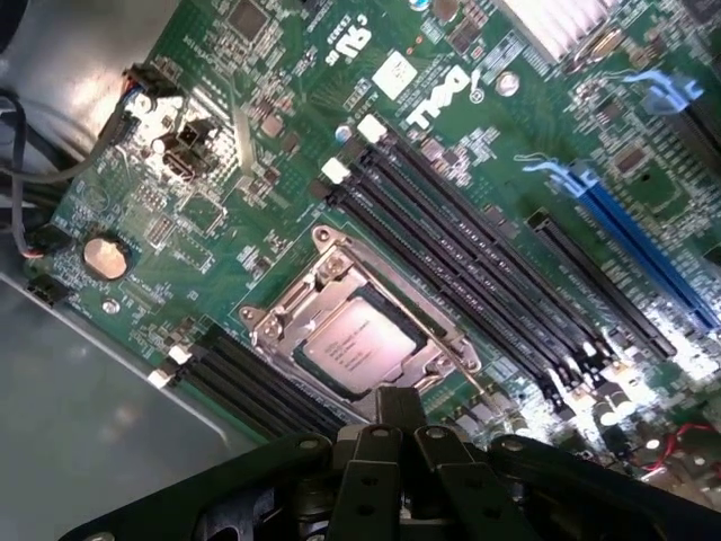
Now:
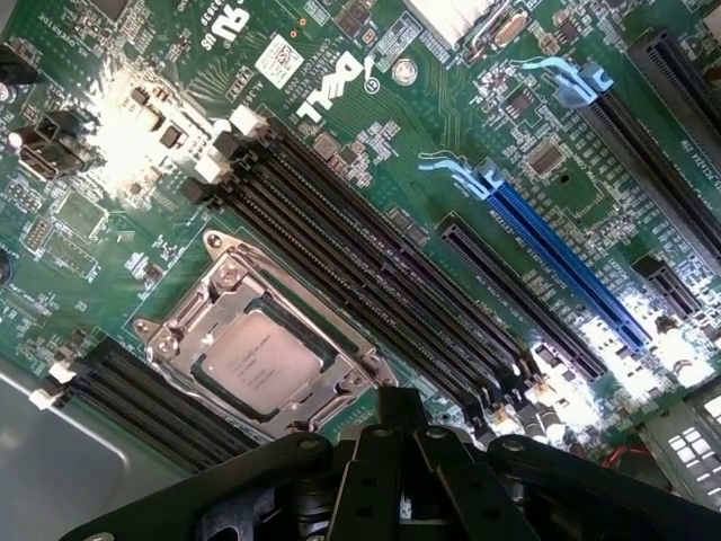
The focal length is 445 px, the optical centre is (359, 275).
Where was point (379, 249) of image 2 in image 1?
[472, 242]
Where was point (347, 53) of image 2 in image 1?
[456, 67]
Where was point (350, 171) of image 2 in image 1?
[451, 172]
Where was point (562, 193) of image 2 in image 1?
[643, 190]
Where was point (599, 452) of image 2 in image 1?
[663, 429]
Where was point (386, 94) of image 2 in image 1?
[489, 103]
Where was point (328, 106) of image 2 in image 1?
[435, 114]
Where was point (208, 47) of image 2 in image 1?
[331, 63]
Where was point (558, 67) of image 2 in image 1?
[654, 79]
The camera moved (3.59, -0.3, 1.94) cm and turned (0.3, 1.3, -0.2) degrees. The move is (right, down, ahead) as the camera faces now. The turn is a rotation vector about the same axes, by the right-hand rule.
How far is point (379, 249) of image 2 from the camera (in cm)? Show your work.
Same point in image 1: (472, 242)
Lens distortion: small
With the camera's turn undone = (472, 242) rotated by (-0.3, -1.3, 0.2) degrees = (461, 245)
Parallax in x = 461 − 379 = 82 px
Pixels from centre = 461 − 359 = 102 px
Depth = (focal length × move right − pixels from centre × move ahead) ÷ parallax = (445 × 3.59 − 102 × 1.94) ÷ 82 = (1597.55 − 197.88) ÷ 82 = 1399.67 ÷ 82 = 17.1 cm
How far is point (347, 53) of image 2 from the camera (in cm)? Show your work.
Same point in image 1: (456, 67)
Lens distortion: small
With the camera's turn undone = (456, 67) rotated by (-0.3, -1.3, 0.2) degrees = (446, 71)
Parallax in x = 446 − 347 = 99 px
Pixels from centre = 446 − 359 = 87 px
Depth = (focal length × move right − pixels from centre × move ahead) ÷ parallax = (445 × 3.59 − 87 × 1.94) ÷ 99 = (1597.55 − 168.78) ÷ 99 = 1428.77 ÷ 99 = 14.4 cm
